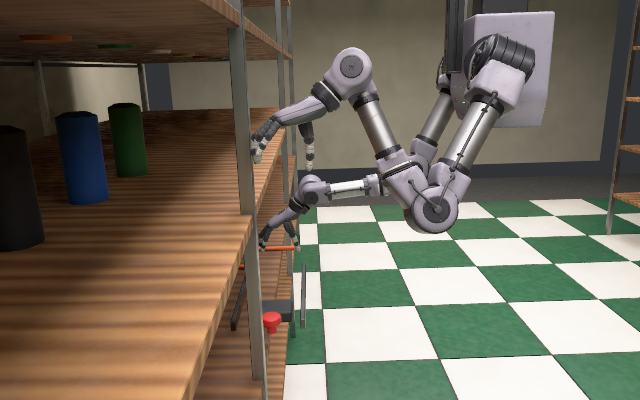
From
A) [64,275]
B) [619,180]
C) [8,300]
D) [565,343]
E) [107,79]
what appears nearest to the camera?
[8,300]

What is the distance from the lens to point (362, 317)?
9.877 feet

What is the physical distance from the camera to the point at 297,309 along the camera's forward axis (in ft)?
10.28

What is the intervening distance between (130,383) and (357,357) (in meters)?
2.26

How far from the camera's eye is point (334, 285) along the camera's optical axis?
11.372 ft

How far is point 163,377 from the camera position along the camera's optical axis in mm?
479

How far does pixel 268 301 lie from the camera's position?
1.41m

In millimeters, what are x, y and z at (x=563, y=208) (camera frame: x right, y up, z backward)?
(2583, -90, -5147)

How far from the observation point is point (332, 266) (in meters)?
3.80

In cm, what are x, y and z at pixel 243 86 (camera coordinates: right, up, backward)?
(-14.9, 22.2, -94.7)

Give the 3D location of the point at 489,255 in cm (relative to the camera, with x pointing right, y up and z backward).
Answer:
(137.4, -45.0, -393.4)

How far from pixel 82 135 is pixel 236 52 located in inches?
16.91

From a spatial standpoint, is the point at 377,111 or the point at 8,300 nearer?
the point at 8,300

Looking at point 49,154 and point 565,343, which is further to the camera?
point 565,343

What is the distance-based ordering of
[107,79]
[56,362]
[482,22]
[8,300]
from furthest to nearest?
1. [107,79]
2. [482,22]
3. [8,300]
4. [56,362]

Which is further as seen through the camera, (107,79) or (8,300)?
(107,79)

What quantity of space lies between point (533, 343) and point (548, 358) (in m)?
0.15

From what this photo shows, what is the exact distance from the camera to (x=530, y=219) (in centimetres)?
481.3

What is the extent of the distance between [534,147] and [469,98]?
7.19m

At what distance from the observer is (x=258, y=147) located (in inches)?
35.99

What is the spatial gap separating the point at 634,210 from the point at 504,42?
4.98m

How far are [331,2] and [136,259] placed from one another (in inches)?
267.65

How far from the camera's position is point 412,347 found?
267.4 centimetres
